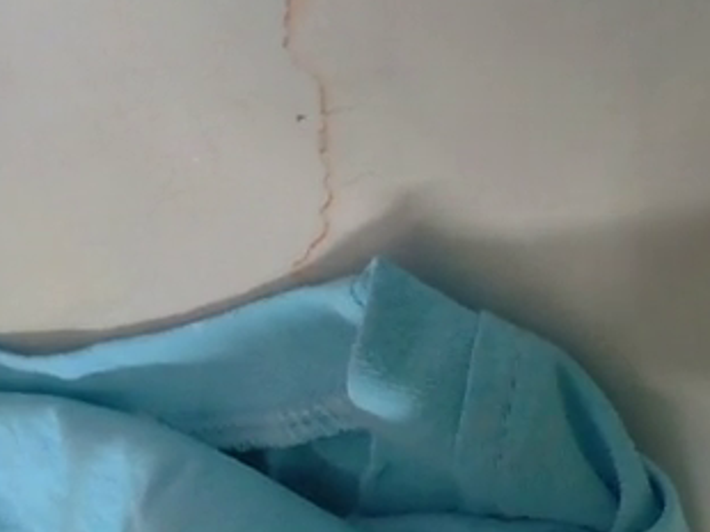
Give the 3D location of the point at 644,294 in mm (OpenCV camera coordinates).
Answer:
(33, 3, 98)

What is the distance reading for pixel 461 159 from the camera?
10.4 centimetres

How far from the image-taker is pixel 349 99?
0.110 metres

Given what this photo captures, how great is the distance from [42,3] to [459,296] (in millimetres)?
73

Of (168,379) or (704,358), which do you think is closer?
(704,358)

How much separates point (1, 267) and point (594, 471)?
0.414ft

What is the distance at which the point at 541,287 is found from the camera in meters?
0.107

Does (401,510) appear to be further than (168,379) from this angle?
No

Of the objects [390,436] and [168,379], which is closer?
[390,436]

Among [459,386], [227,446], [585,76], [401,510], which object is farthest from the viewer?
[227,446]

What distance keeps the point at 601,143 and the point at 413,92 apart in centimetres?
2.3

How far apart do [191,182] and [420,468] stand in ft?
0.174

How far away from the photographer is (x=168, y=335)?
15.9 cm

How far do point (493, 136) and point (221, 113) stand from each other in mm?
42

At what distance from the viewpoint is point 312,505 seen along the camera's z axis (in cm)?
14.4

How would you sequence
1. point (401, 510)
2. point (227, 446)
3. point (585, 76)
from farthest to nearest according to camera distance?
1. point (227, 446)
2. point (401, 510)
3. point (585, 76)

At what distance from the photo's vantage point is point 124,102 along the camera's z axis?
136 millimetres

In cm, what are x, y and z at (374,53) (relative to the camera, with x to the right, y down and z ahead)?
(0.2, -2.4, 10.4)

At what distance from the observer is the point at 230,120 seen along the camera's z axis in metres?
0.125

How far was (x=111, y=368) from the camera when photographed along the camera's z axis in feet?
0.574

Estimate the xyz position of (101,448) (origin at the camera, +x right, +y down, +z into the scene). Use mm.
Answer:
(-46, 34, 174)

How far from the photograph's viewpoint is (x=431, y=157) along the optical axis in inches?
4.22
